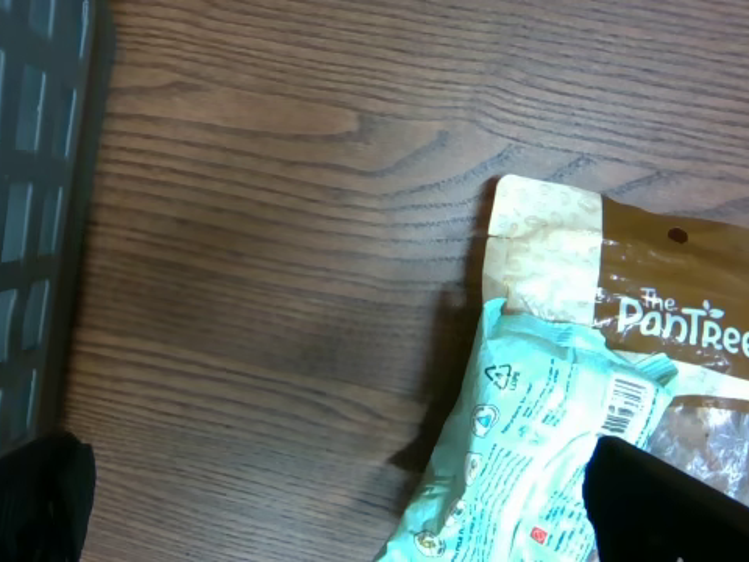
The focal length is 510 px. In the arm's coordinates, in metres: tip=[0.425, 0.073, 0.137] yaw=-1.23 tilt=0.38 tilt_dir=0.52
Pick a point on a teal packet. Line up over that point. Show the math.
Teal packet: pixel (553, 395)
Where the gripper would land: (346, 329)
Error right in the picture ≈ 0.075 m
Error up in the picture ≈ -0.013 m
Picture right, in the arm's axes = (cos(yaw), sin(yaw)) = (cos(-1.23), sin(-1.23)) = (0.334, -0.942)
Picture up, in the arm's axes = (-sin(yaw), cos(yaw)) = (0.942, 0.334)
Move = error right × picture right + error up × picture up = 0.075 × (0.334, -0.942) + (-0.013) × (0.942, 0.334) = (0.013, -0.075) m
Goal = tip + move = (0.425, 0.073) + (0.013, -0.075) = (0.438, -0.002) m
Length of the move = √(0.013² + (-0.075)²) = 0.076 m
Lined up already (within 0.02 m)? 0.076 ≥ 0.02, so no
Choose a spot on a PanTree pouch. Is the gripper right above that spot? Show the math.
PanTree pouch: pixel (695, 289)
Where the gripper would land: (346, 329)
Error right in the picture ≈ 0.136 m
Error up in the picture ≈ 0.025 m
Picture right, in the arm's axes = (cos(yaw), sin(yaw)) = (cos(-1.23), sin(-1.23)) = (0.334, -0.942)
Picture up, in the arm's axes = (-sin(yaw), cos(yaw)) = (0.942, 0.334)
Move = error right × picture right + error up × picture up = 0.136 × (0.334, -0.942) + 0.025 × (0.942, 0.334) = (0.069, -0.120) m
Goal = tip + move = (0.425, 0.073) + (0.069, -0.120) = (0.494, -0.047) m
Length of the move = √(0.069² + (-0.120)²) = 0.138 m
Lined up (within 0.02 m)? 0.138 ≥ 0.02, so no
